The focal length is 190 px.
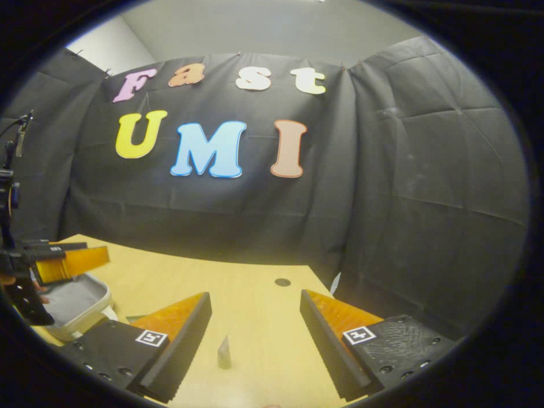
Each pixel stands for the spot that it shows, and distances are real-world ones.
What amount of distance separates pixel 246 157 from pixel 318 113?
0.47 m

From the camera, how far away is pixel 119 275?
39.7 centimetres

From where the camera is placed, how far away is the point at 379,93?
0.65m

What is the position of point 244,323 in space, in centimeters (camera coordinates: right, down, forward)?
(-6.1, 32.6, 35.6)

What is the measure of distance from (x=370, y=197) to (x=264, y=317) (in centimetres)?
65.4

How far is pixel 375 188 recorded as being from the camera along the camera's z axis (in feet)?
2.28

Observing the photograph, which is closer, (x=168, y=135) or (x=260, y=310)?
(x=260, y=310)

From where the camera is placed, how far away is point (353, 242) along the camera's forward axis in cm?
75.9

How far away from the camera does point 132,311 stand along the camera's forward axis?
0.919 feet

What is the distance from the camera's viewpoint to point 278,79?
813 mm

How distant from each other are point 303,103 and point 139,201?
100.1 cm

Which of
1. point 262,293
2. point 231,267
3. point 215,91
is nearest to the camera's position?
point 262,293

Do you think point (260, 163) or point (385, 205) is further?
point (260, 163)

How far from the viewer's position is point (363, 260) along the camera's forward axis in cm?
68.2

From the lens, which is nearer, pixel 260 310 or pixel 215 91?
pixel 260 310

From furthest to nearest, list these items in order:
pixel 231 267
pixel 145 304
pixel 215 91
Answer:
pixel 215 91 → pixel 231 267 → pixel 145 304

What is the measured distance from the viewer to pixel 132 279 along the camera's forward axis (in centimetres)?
41.0

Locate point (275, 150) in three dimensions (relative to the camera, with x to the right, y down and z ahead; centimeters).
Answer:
(2.0, -27.7, 80.8)

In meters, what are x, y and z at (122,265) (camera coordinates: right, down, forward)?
(-0.523, 0.247, 0.456)

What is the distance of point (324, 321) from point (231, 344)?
33.9 cm

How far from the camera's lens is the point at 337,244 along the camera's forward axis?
2.643 ft

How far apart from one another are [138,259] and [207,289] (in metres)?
0.32

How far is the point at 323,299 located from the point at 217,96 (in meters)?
1.02
